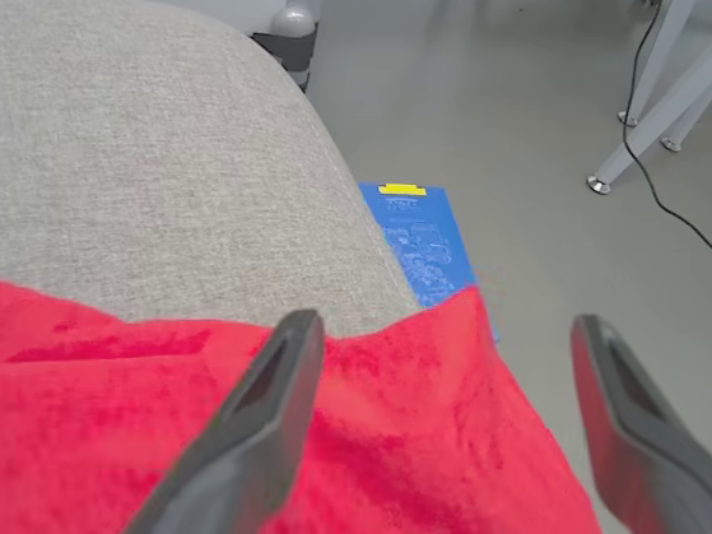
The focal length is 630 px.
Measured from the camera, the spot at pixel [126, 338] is 21 cm away.
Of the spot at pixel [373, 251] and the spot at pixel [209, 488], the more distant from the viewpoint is the spot at pixel [373, 251].
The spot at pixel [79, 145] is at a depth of 28 cm.
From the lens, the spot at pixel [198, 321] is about 23 cm away.
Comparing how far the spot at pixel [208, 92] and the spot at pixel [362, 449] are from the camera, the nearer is the spot at pixel [362, 449].
